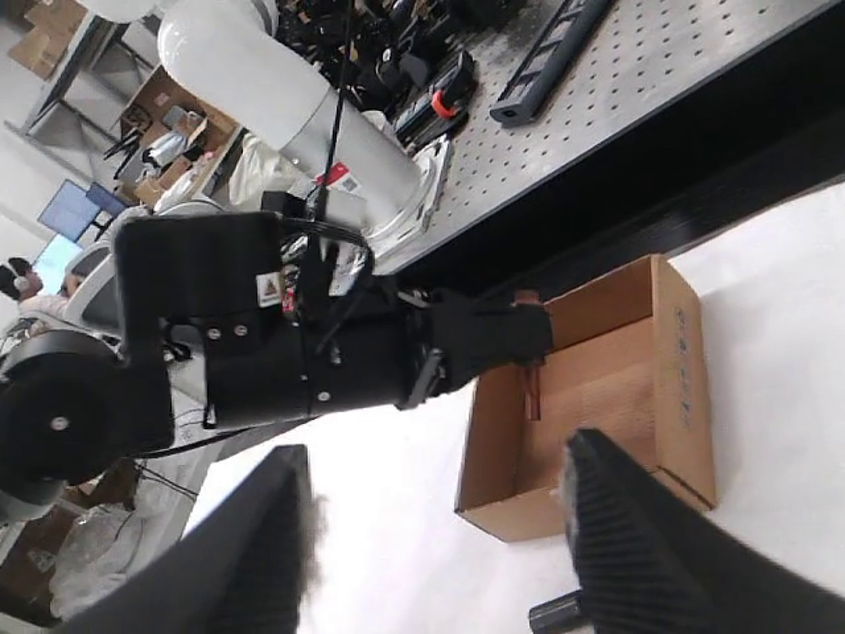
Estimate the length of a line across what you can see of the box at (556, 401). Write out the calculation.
Real span ≈ 15.5 cm
Edges: (472, 409), (706, 387)
Span in pixels = √((706 - 472)² + (409 - 387)²) = 235 px
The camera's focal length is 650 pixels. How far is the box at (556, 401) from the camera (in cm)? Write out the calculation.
Distance = focal length · real span / span in pixels = 650 · 15.5 / 235 = 42.9 cm
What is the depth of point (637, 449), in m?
0.397
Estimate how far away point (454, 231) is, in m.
0.631
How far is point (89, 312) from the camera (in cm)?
133.3
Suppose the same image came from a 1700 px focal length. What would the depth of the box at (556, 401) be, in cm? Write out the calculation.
Distance = focal length · real span / span in pixels = 1700 · 15.5 / 235 = 112.1 cm
